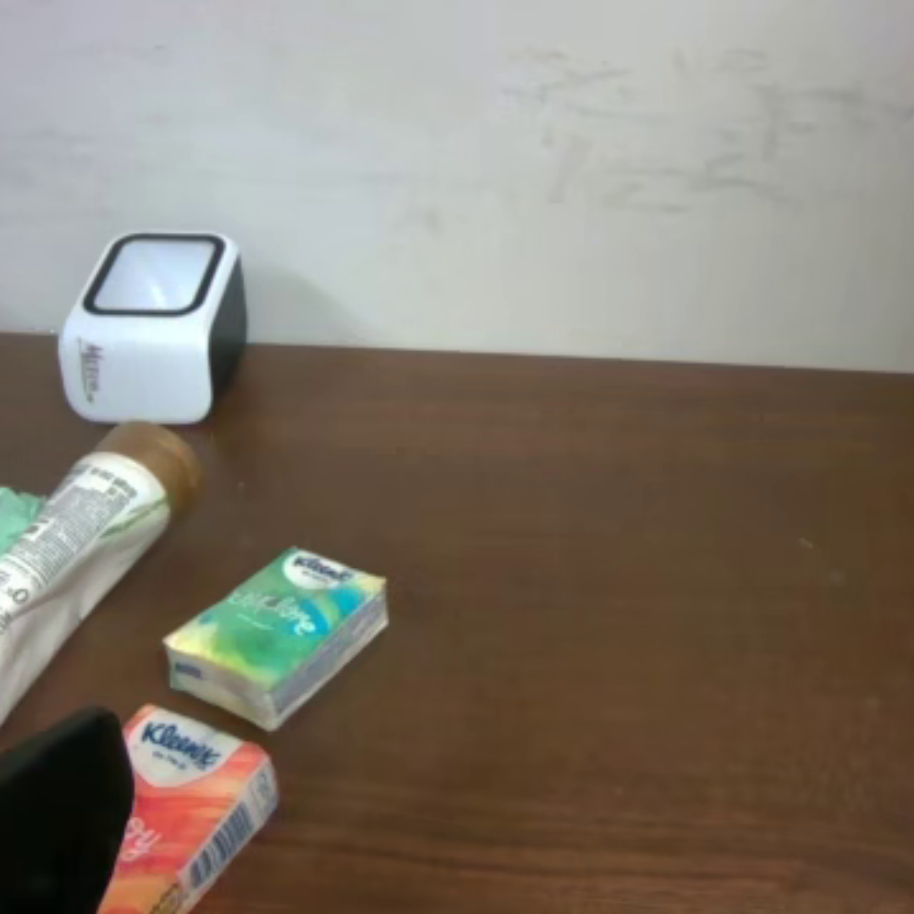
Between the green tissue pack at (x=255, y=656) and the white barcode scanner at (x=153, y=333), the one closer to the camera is the green tissue pack.
